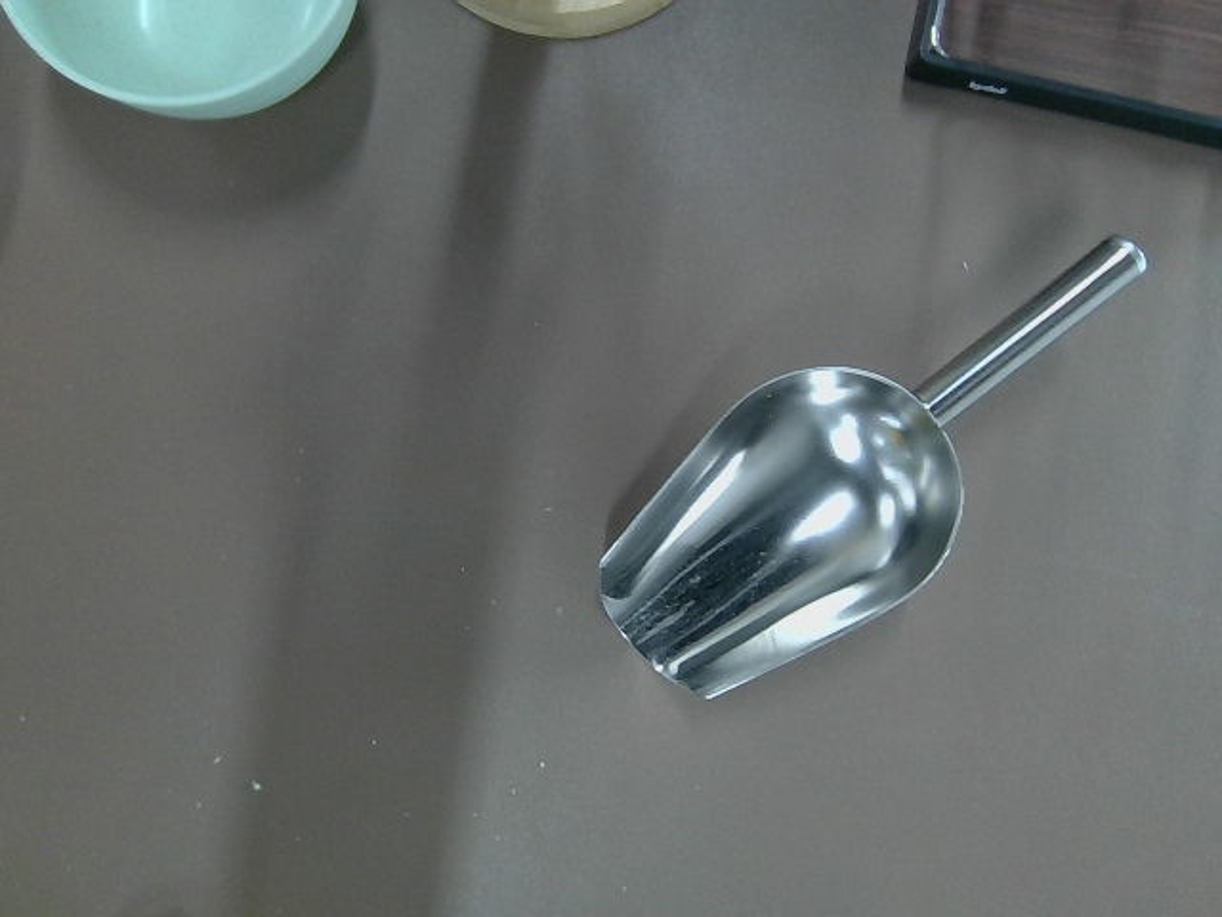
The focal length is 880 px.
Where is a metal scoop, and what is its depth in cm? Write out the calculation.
Pixel: (795, 526)
Endpoints: (840, 367), (942, 562)
Size in the image = √((942 − 840)² + (562 − 367)²) = 220 px
Actual size ≈ 8.2 cm
Distance = focal length × actual size / size in the image = 880 × 8.2 / 220 = 32.8 cm
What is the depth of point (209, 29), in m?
0.358
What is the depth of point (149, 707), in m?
0.362
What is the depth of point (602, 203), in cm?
37.0
